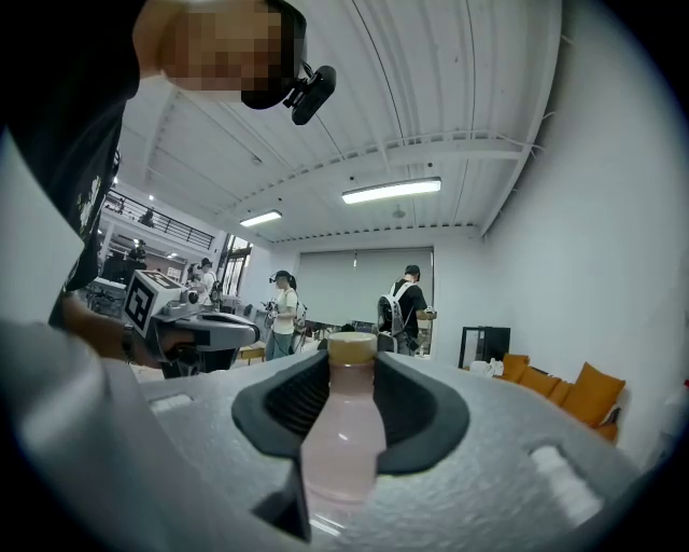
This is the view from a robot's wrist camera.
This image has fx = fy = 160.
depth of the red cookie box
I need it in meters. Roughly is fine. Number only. can't see any red cookie box
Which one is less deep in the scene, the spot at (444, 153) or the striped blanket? no striped blanket visible
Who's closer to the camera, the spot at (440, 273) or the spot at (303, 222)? spot at (440, 273)
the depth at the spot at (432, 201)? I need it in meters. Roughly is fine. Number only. 2.4
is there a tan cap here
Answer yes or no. yes
